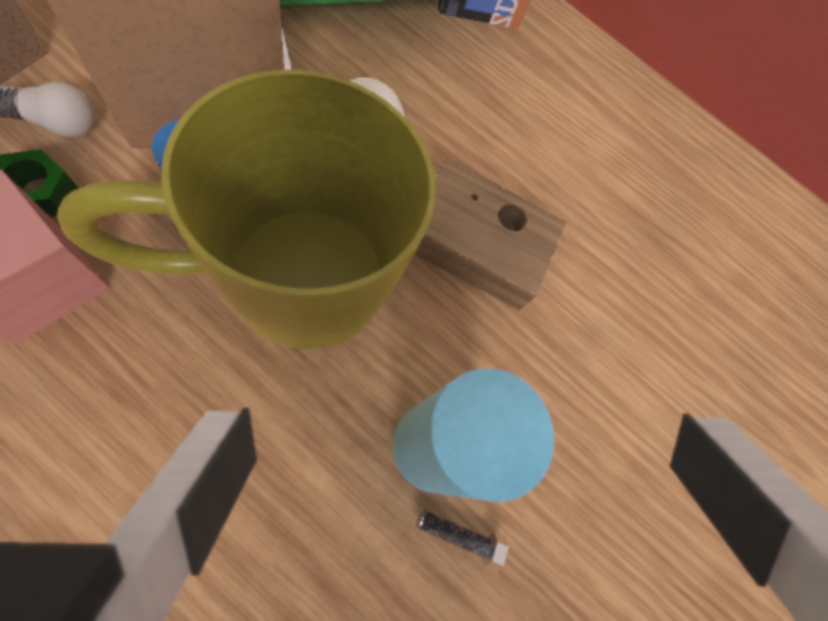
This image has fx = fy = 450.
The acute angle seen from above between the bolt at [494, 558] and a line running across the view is 22 deg.
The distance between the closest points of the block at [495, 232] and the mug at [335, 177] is 1 centimetre.
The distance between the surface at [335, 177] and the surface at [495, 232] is 8 centimetres.
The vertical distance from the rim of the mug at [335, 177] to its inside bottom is 8 centimetres.
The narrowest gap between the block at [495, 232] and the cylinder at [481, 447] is 6 centimetres.
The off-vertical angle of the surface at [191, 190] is 3 deg.
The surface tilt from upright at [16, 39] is 0 deg.
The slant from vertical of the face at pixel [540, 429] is 90 deg.
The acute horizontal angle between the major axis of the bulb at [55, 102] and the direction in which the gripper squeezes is 1 deg.
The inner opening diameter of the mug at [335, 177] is 8 centimetres.
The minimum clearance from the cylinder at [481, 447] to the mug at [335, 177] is 4 centimetres.
